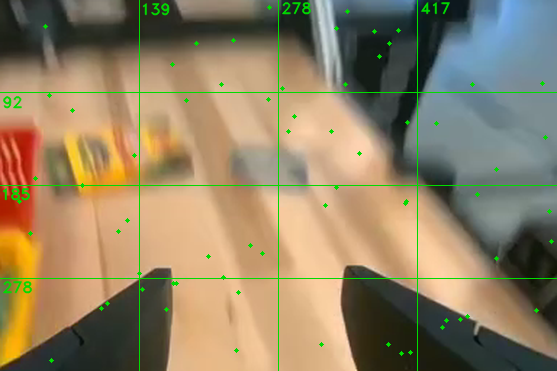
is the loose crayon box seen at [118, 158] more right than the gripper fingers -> no
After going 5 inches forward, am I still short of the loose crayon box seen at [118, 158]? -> yes
